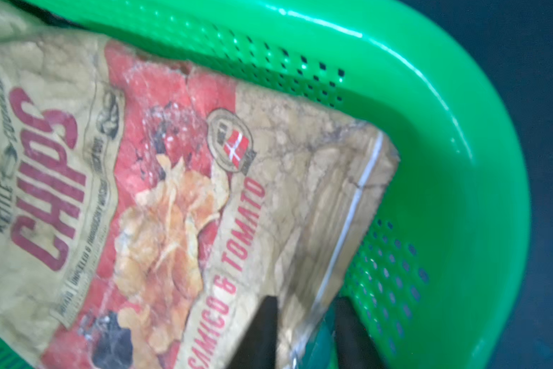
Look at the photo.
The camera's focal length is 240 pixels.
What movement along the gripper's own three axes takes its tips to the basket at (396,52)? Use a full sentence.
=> The move that takes the tool tip to the basket at (396,52), in its own frame, is 28 millimetres to the right, 86 millimetres up and 18 millimetres forward.
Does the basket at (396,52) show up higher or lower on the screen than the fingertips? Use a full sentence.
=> In the image, the basket at (396,52) appears higher than the fingertips.
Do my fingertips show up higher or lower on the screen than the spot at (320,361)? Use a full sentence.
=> The fingertips are higher in the image.
